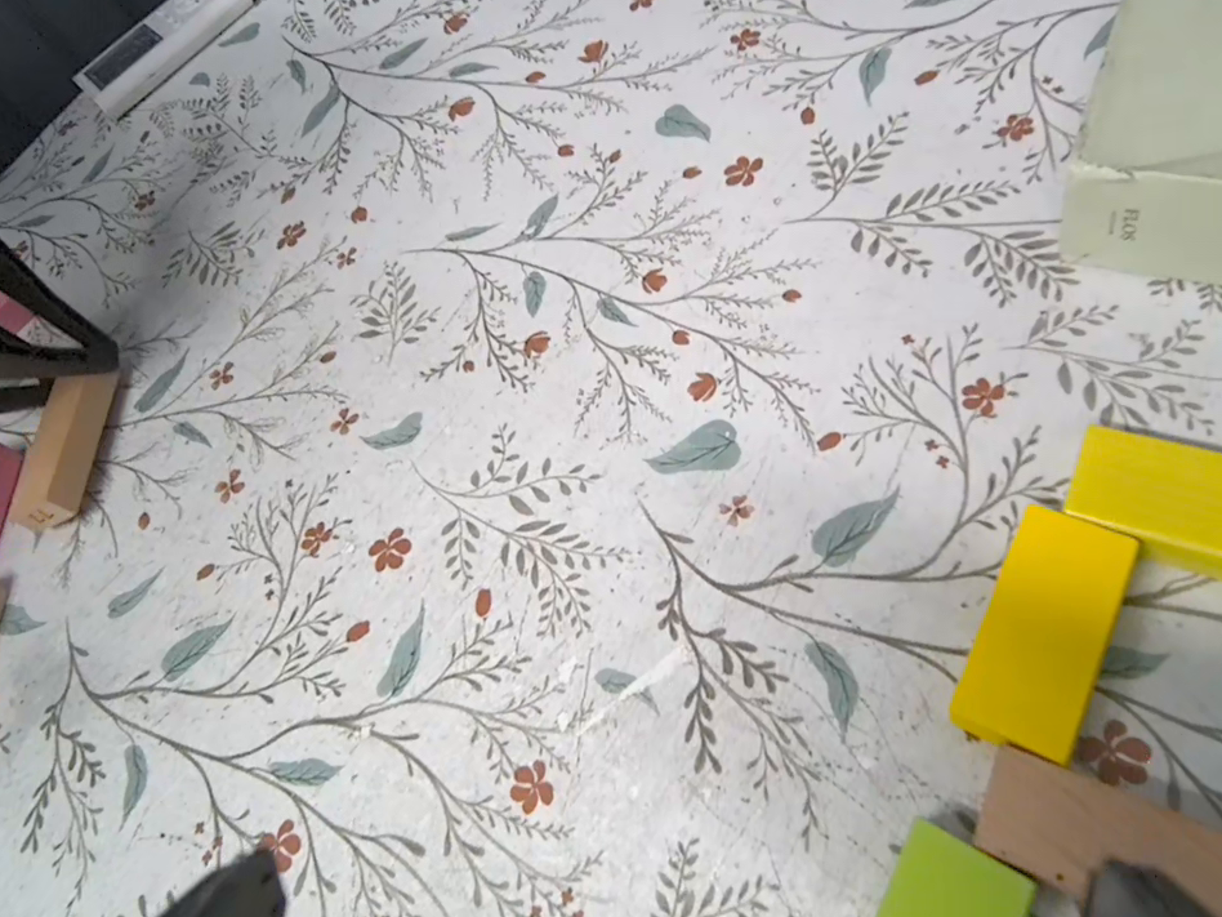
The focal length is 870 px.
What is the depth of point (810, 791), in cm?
23.9
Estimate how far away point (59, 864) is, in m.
0.298
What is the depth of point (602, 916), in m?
0.239
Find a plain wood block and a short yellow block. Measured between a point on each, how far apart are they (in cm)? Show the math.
Plain wood block: at (1061, 824), depth: about 20.5 cm
Short yellow block: at (1018, 695), depth: about 22.2 cm
Gap in the image plane: about 2.4 cm
Depth gap = 22.2 - 20.5 = 1.7 cm
Distance = sqrt(gap in the image plane^2 + depth gap^2) = sqrt(2.4^2 + 1.7^2) = 2.9 cm
